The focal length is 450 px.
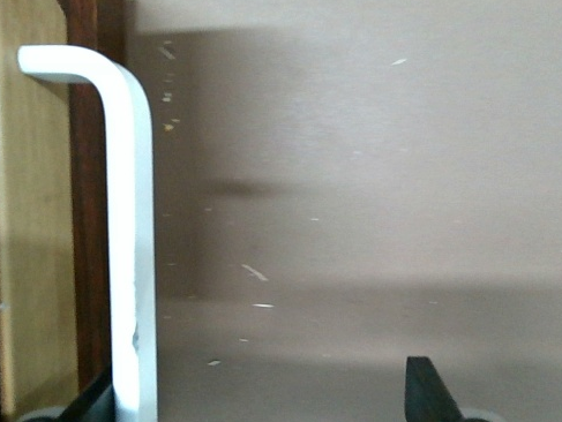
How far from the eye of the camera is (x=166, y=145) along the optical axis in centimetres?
28.2

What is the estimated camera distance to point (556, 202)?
241 millimetres

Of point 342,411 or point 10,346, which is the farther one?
point 342,411

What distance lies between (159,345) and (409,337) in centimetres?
15.9

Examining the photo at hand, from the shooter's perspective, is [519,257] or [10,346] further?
[519,257]

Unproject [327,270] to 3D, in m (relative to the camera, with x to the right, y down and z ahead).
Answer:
(0.028, 0.036, 0.269)

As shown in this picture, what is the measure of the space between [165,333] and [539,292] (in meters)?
0.229

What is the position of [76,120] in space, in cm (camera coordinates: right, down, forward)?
(-7.0, -3.1, 15.6)

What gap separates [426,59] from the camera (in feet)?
0.820

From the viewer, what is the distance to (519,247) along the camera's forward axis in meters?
0.247

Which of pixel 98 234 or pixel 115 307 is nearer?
pixel 115 307

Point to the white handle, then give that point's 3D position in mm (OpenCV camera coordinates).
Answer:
[133, 262], at (-38, 13, 118)

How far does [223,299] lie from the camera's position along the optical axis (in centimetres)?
28.2

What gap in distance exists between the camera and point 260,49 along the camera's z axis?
0.877ft

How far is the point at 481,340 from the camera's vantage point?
254 millimetres

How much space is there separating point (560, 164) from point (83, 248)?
24.1 cm

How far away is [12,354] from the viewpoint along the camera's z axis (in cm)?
12.8

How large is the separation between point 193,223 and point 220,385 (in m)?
0.106
